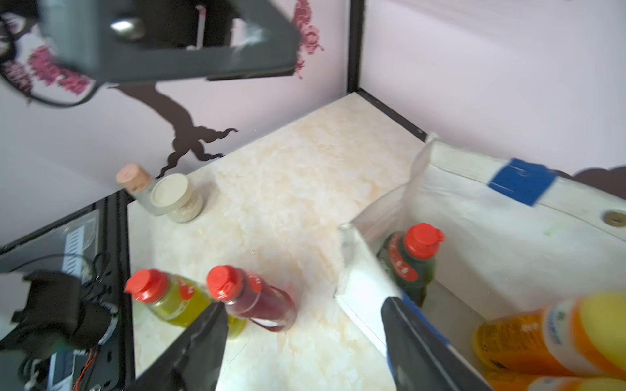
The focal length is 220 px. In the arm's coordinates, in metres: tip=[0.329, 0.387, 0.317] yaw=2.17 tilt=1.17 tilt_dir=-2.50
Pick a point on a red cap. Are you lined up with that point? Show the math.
Red cap: at (423, 241)
Spot straight below the gripper: (324, 365)
Error right in the picture ≈ 0.102 m
Error up in the picture ≈ 0.075 m
Picture right, in the arm's axes = (cos(yaw), sin(yaw)) = (cos(2.17), sin(2.17)) = (-0.564, 0.826)
Picture up, in the arm's axes = (-sin(yaw), cos(yaw)) = (-0.826, -0.564)
Move = error right × picture right + error up × picture up = 0.102 × (-0.564, 0.826) + 0.075 × (-0.826, -0.564) = (-0.119, 0.042) m
New position = tip + move = (0.329, 0.387) + (-0.119, 0.042) = (0.210, 0.429) m
Distance to move = √((-0.119)² + 0.042²) = 0.126 m
Lined up (within 0.02 m)? 0.126 ≥ 0.02, so no
